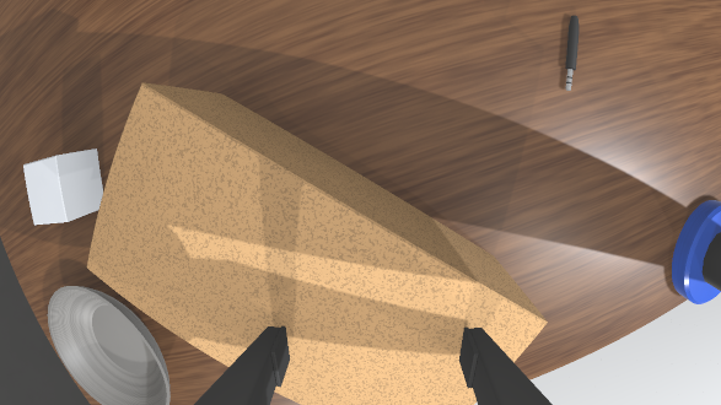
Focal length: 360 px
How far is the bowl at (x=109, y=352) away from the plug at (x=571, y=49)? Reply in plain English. As the crow flies, the bowl at (x=109, y=352) to the plug at (x=571, y=49) is 426 mm.
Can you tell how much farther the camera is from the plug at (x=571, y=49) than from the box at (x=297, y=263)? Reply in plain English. How much farther the plug at (x=571, y=49) is than the box at (x=297, y=263) from the camera: 46 mm.
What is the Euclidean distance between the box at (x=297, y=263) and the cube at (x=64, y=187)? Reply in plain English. distance from the box at (x=297, y=263) to the cube at (x=64, y=187) is roughly 177 mm
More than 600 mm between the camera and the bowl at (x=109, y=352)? No.
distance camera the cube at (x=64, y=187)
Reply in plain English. The depth at the cube at (x=64, y=187) is 175 mm.
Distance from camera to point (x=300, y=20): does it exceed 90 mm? Yes.
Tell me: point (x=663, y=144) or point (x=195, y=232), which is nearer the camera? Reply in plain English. Of point (x=195, y=232) and point (x=663, y=144), the one nearer the lens is point (x=195, y=232).
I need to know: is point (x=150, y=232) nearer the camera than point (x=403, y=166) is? Yes.
